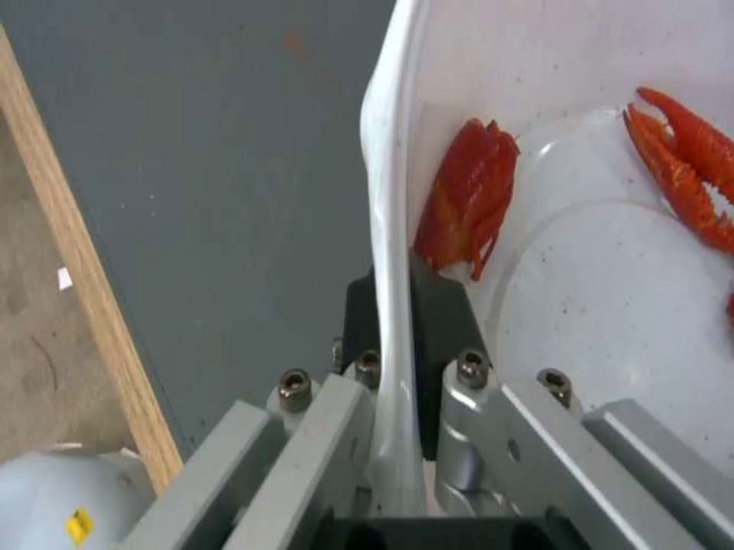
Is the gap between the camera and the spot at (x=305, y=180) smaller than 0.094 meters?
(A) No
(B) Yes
(A)
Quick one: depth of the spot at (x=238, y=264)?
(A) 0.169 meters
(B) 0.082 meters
(A)
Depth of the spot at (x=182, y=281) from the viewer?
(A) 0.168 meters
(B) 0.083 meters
(A)
